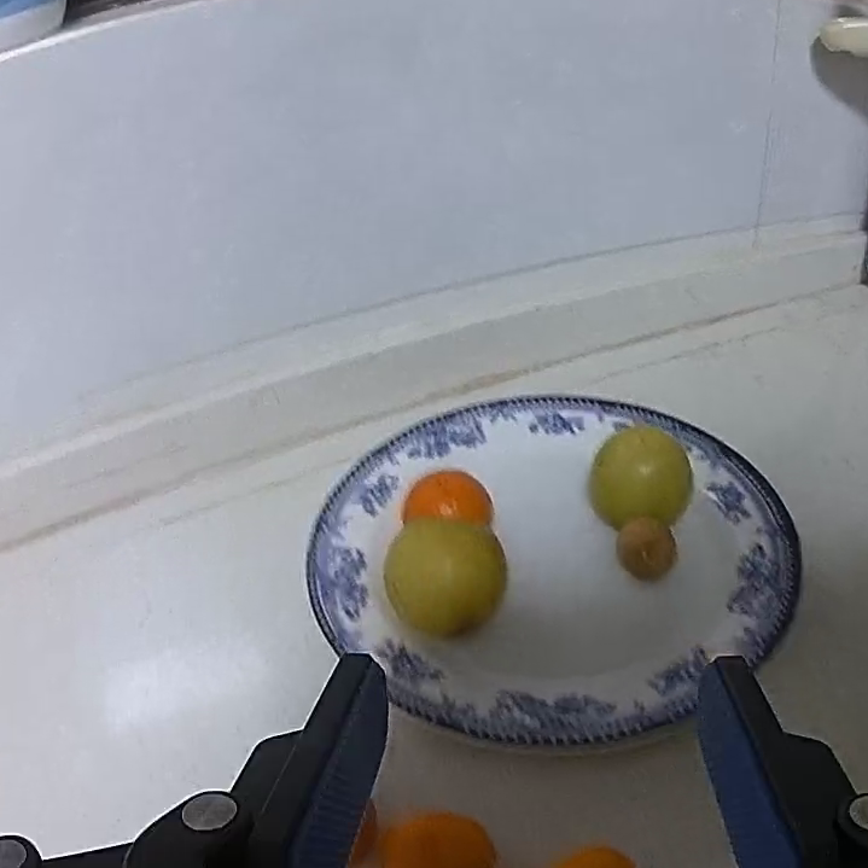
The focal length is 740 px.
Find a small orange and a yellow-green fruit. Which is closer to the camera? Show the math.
Small orange: pixel (446, 494), depth ≈ 31.7 cm
Yellow-green fruit: pixel (446, 576), depth ≈ 27.0 cm
Depths: 27.0 < 31.7
Closer to the camera: yellow-green fruit
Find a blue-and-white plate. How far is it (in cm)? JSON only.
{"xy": [587, 657], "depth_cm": 28.6}
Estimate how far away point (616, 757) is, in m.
0.252
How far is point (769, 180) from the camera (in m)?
0.489
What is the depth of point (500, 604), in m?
0.307
